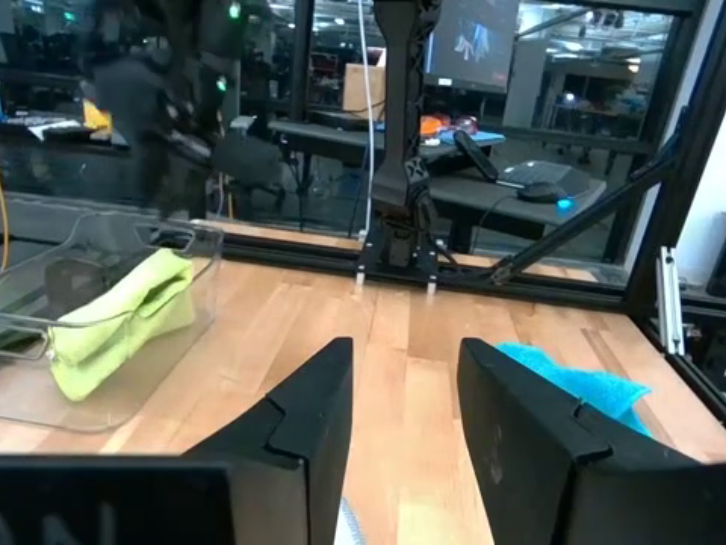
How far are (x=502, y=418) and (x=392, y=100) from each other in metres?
0.615

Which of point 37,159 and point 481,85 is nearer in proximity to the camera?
point 481,85

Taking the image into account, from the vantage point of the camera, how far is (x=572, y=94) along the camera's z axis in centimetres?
343.8

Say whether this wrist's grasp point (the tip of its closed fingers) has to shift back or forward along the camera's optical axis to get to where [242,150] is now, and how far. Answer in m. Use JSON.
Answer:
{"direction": "forward", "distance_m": 0.303}

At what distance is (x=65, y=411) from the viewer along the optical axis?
40.5 cm

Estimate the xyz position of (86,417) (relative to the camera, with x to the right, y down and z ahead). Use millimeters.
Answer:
(-234, 122, 412)

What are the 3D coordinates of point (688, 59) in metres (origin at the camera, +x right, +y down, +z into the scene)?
(2.160, -1.409, 3.211)

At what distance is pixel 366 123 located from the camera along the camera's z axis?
128.2cm

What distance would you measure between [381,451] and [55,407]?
0.273 meters

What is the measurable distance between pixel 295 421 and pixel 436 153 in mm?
1194

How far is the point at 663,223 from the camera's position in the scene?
2.171 feet

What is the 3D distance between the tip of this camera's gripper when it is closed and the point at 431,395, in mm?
399

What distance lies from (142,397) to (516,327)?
18.03 inches

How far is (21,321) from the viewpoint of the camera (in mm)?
352

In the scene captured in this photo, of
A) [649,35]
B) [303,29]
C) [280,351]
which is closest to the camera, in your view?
[280,351]

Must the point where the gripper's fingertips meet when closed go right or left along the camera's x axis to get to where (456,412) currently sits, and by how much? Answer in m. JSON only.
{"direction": "right", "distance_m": 0.079}

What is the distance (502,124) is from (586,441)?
380.1cm

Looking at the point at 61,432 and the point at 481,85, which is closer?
the point at 61,432

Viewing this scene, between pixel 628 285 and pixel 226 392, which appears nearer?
pixel 226 392

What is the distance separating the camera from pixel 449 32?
1.285m

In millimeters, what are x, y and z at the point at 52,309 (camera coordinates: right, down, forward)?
(-341, 41, 535)

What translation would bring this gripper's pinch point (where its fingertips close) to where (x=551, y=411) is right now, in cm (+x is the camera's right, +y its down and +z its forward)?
(1.6, 0.0, -4.0)

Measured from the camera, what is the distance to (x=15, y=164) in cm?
349.1

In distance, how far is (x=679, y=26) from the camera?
3.186 meters

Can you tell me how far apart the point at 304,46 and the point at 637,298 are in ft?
3.414

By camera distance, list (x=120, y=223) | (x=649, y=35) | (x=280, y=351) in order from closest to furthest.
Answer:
(x=280, y=351) < (x=120, y=223) < (x=649, y=35)

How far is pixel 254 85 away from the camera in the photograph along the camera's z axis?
3379 mm
